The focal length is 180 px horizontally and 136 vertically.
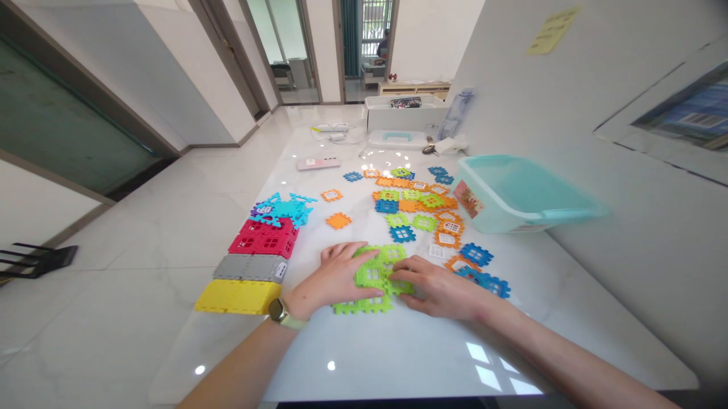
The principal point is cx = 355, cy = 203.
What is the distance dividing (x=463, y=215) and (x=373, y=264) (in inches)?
10.79

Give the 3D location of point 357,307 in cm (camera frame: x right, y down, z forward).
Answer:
(0.4, 22.8, 29.2)

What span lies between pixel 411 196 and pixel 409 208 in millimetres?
51

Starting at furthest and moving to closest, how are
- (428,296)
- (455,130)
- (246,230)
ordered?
(455,130) > (246,230) > (428,296)

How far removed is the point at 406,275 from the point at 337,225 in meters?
0.20

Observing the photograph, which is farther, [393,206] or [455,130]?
[455,130]

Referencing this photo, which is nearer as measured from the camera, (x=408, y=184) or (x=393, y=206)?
(x=393, y=206)

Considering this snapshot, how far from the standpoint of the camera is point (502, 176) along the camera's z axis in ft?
1.46

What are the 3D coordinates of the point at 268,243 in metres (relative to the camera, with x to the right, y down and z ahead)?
(-0.166, 0.101, 0.340)

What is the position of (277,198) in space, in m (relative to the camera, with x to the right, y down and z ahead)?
(-0.185, -0.018, 0.425)

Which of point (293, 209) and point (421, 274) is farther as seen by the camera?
point (293, 209)

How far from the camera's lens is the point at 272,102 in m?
3.20

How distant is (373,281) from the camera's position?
1.045 feet

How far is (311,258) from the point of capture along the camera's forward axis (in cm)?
36.5

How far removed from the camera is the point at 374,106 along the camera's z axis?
2.818ft

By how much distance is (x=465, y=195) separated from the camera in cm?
43.4

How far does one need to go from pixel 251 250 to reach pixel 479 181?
0.48 m

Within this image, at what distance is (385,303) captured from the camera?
0.962ft

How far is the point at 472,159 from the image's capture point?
430mm

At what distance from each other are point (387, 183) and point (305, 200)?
25.5 centimetres

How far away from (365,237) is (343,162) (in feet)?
1.26

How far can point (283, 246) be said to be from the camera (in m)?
0.33

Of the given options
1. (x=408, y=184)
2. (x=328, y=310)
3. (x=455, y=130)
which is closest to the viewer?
(x=328, y=310)
